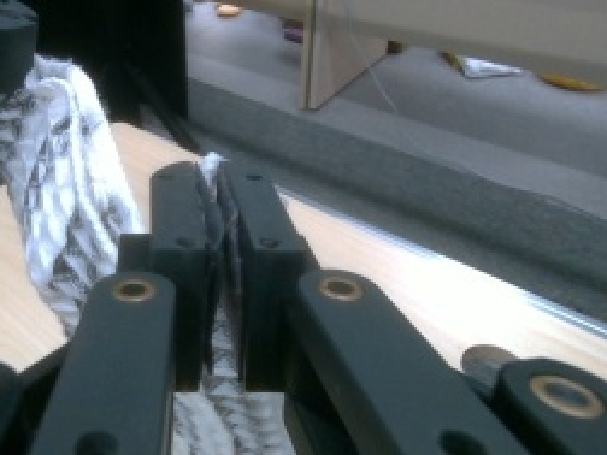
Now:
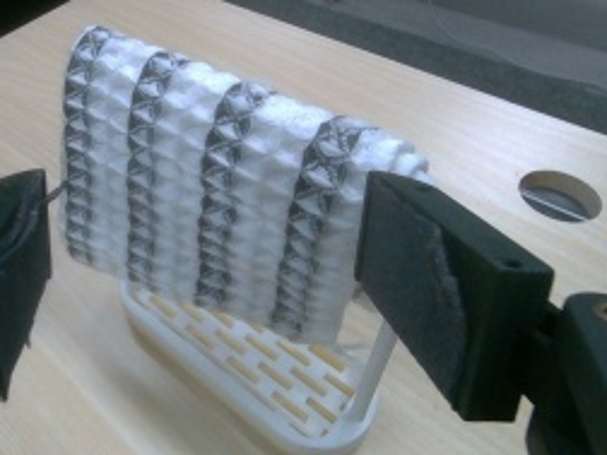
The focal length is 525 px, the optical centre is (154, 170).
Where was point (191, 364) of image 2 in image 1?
out of view
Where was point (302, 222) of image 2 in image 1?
out of view
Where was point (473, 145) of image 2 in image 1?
[421, 317]
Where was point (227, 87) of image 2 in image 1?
hidden
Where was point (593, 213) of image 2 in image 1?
hidden
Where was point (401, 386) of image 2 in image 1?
out of view
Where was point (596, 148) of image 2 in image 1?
[528, 321]
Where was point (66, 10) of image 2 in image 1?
hidden
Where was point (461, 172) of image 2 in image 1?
hidden
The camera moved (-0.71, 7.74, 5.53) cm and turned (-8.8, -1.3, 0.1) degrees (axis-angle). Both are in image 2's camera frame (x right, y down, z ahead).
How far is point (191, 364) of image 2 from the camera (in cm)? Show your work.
Match in image 1: out of view, so can't triangulate
Depth by eye ≈ 29.2 cm
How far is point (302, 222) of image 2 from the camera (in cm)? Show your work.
Match in image 1: out of view, so can't triangulate
Depth by eye ≈ 17.2 cm
